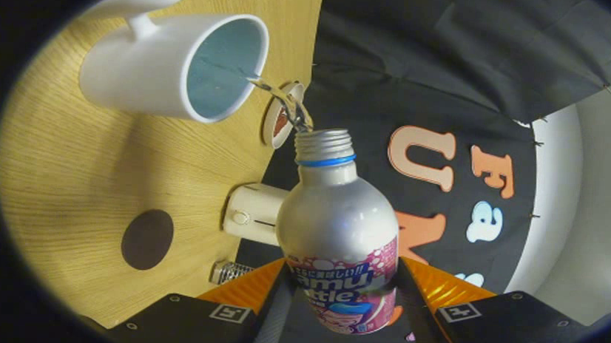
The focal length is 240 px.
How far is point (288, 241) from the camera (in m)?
0.112
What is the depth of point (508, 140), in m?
0.962
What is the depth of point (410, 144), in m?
0.909
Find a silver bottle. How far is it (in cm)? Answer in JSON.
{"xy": [337, 224], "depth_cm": 10.5}
